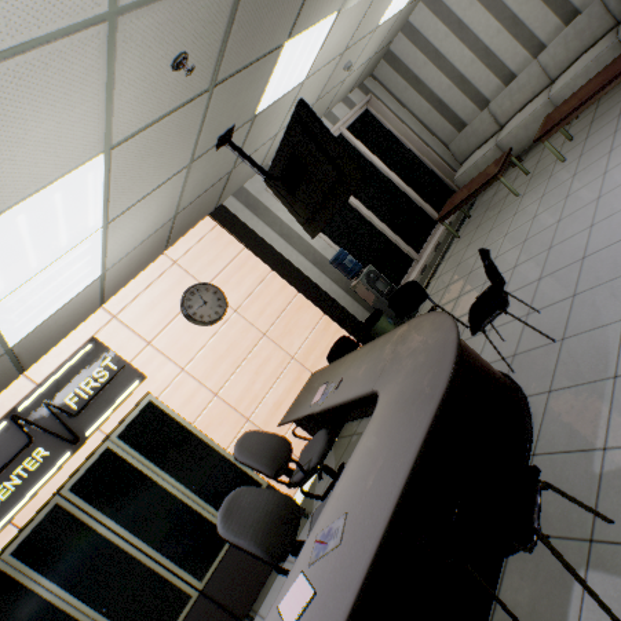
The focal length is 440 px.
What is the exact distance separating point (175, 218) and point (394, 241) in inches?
159

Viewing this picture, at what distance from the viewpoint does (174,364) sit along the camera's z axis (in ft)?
18.3

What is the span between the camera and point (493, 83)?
24.9ft

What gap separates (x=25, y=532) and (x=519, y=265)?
534 cm

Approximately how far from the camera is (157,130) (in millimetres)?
3195

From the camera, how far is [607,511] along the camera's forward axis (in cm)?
210

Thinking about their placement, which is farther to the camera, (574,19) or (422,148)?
(422,148)

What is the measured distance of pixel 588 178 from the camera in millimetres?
4712

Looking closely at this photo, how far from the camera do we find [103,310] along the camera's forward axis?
18.0 ft

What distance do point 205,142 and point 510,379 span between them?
3.40 m

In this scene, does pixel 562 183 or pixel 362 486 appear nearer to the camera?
pixel 362 486

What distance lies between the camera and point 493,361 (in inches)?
154

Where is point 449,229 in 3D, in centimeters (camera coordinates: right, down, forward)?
(253, -148, 760)

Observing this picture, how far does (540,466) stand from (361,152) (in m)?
6.92

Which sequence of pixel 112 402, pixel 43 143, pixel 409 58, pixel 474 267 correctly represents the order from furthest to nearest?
1. pixel 409 58
2. pixel 474 267
3. pixel 112 402
4. pixel 43 143

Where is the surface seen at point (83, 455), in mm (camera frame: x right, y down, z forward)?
(-2287, 1453, 4975)

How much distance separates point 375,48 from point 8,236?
6664mm

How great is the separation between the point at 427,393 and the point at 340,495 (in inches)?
33.2

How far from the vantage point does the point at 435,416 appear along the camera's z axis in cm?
252

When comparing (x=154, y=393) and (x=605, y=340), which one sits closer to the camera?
(x=605, y=340)

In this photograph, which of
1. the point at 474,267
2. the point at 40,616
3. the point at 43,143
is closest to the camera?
the point at 43,143

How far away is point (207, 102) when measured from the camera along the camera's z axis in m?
3.53

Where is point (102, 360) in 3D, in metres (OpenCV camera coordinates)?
(-2.26, 0.52, 5.27)
